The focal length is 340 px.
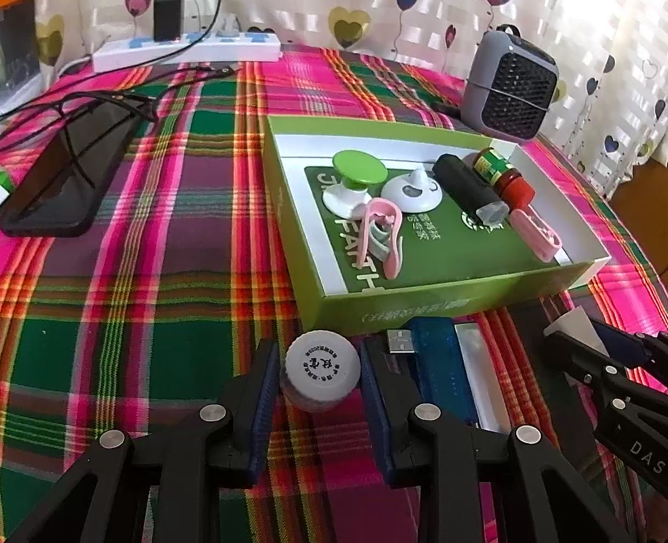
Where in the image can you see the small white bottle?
(320, 372)

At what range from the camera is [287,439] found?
0.392ft

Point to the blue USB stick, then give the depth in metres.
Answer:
[431,359], 0.140 metres

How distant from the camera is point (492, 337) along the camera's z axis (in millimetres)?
172

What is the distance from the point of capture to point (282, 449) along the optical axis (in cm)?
11.6

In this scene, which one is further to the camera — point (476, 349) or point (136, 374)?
point (476, 349)

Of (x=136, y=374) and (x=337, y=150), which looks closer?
(x=136, y=374)

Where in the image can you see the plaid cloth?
(69, 354)

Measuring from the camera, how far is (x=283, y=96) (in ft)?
0.969

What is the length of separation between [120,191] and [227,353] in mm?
131

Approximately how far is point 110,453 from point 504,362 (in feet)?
0.590

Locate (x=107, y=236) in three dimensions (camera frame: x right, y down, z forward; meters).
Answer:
(-0.125, -0.018, 0.155)

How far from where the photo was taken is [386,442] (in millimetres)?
73

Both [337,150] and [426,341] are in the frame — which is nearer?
[426,341]

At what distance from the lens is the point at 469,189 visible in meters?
0.228

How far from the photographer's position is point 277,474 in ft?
0.361

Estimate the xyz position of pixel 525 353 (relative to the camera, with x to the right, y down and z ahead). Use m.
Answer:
(0.112, 0.048, 0.170)

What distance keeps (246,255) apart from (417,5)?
522mm

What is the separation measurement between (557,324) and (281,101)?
286 mm

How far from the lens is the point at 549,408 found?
0.149m
